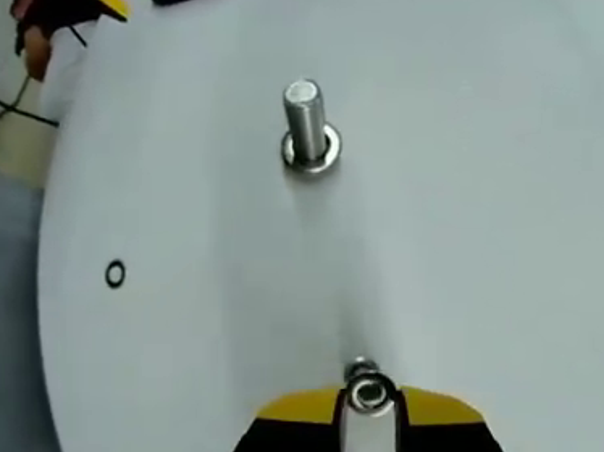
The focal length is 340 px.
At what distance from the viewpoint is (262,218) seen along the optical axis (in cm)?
20.7

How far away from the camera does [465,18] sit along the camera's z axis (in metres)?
0.252

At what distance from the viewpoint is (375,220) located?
0.199 metres

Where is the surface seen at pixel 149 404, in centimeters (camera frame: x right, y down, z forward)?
(-10.0, 10.8, 17.8)

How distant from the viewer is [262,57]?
9.94 inches

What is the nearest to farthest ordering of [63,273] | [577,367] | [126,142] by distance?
1. [577,367]
2. [63,273]
3. [126,142]

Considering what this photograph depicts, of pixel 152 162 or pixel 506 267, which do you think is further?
pixel 152 162

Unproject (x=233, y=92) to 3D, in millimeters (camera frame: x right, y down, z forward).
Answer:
(-54, -100, 243)

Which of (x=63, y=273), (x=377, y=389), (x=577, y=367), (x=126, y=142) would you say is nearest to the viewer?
(x=377, y=389)

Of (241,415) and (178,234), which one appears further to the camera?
(178,234)

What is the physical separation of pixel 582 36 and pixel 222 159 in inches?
15.49

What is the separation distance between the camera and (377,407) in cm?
11.9

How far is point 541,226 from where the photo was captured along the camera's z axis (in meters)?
0.184

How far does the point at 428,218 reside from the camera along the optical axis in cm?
19.5

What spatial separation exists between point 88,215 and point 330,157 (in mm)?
186

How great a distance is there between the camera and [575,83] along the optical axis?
0.220 m

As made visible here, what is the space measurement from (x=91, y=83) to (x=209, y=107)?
16.1 centimetres

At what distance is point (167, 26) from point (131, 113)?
11.3 centimetres

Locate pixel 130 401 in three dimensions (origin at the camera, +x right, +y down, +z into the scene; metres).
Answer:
(-0.116, 0.109, 0.180)

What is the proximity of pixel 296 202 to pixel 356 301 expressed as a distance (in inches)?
2.71

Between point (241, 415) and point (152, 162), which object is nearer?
point (241, 415)

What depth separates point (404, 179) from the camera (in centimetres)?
20.5

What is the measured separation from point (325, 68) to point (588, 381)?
293 millimetres
